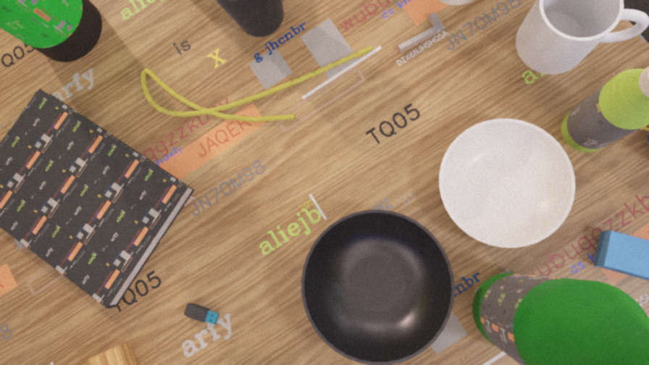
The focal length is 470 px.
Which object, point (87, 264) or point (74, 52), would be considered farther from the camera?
point (74, 52)

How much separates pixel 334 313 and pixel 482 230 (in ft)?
0.569

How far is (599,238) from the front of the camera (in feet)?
1.560

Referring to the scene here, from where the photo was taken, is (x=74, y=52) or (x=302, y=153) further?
(x=74, y=52)

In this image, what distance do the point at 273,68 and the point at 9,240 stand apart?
373mm

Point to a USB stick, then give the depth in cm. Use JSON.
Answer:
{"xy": [201, 313], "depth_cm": 50.2}

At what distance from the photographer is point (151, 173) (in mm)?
524

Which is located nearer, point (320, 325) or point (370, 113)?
point (320, 325)

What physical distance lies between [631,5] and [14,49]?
156.7 cm

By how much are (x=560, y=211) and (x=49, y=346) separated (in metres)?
0.568

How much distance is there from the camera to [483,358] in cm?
47.1

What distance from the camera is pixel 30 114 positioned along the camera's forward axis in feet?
1.820

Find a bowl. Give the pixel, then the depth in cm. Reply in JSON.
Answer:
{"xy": [507, 182], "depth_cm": 49.3}

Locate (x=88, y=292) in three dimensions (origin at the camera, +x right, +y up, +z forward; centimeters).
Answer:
(-25.8, -12.0, 51.0)

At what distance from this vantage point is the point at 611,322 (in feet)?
0.829

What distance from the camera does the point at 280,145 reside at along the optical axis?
0.533 metres

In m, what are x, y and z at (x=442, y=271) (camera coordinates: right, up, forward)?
(0.116, -0.088, 0.458)

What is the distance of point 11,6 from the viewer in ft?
1.535

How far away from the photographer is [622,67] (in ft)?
1.649
